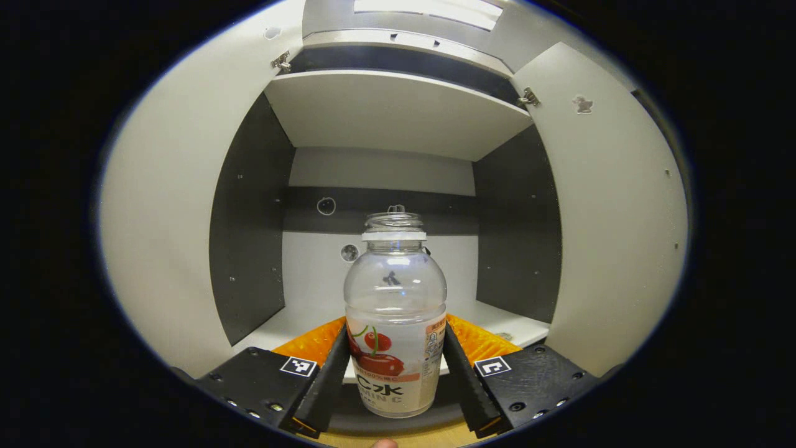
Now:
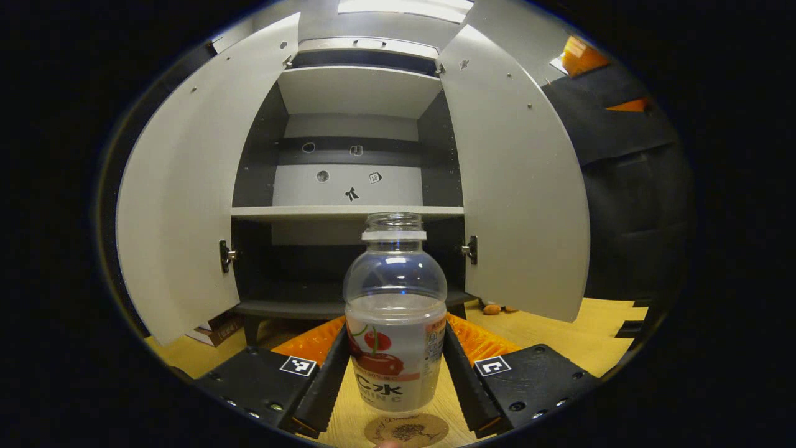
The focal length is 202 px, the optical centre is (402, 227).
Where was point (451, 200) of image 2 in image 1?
[529, 306]
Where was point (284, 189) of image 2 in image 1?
[296, 271]
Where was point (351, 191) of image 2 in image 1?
hidden
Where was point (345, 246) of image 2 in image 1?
hidden
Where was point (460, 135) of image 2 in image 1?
[567, 231]
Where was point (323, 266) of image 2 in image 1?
hidden
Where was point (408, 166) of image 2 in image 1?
[463, 235]
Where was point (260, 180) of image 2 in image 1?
[258, 274]
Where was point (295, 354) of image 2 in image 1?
on the gripper
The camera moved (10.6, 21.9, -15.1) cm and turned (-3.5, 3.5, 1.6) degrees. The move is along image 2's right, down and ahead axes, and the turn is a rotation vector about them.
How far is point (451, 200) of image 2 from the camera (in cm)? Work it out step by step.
In image 1: (529, 306)
Lens distortion: too large to triangulate
Depth by eye ~ 47.2 cm
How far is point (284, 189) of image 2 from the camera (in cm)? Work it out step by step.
In image 1: (296, 271)
Lens distortion: too large to triangulate
Depth by eye ~ 53.9 cm
